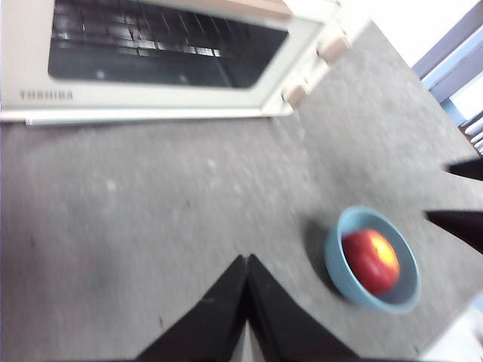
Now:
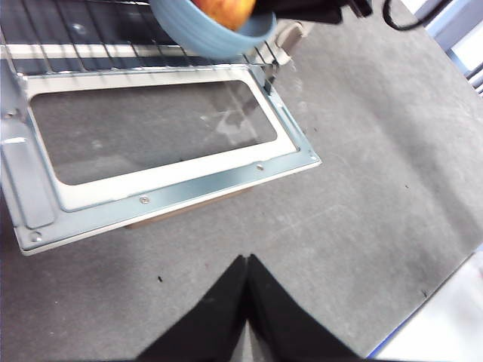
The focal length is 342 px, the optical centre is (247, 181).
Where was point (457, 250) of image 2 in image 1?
[450, 305]
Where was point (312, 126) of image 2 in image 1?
[312, 174]
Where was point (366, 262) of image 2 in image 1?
[360, 314]
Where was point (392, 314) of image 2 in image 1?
out of view
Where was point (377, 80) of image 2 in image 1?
[376, 131]
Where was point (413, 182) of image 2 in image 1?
[408, 233]
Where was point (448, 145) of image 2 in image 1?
[442, 198]
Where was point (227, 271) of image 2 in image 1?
on the gripper
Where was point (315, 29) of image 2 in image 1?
[318, 81]
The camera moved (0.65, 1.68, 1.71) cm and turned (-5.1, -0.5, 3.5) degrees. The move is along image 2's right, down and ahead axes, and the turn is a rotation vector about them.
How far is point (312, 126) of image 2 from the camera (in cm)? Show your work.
In image 1: (312, 174)
Lens distortion: small
Corrected for the turn = (312, 174) rotated by (5.1, 0.5, -3.5) degrees = (314, 139)
Disparity in y = 139 − 126 = 13 px
Pixels from centre = 139 − 181 = -42 px
Depth = (focal length × move down − pixels from centre × move ahead) / disparity = (342 × 1.68 − (-42) × 1.71) / 13 = (574.56 − (-71.82)) / 13 = 646.38 / 13 = 49.7 cm
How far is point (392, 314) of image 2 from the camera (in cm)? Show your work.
In image 1: out of view, so can't triangulate
Estimated depth ≈ 38.2 cm
